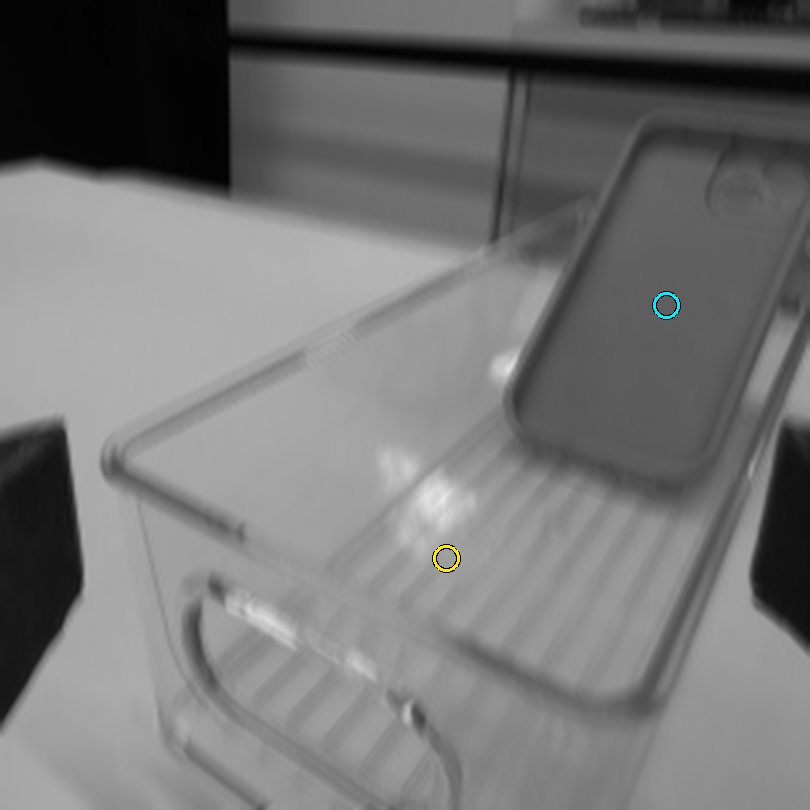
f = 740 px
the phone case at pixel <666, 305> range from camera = 27 cm
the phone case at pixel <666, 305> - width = 8 cm
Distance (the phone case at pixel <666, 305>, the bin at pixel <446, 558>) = 14 cm
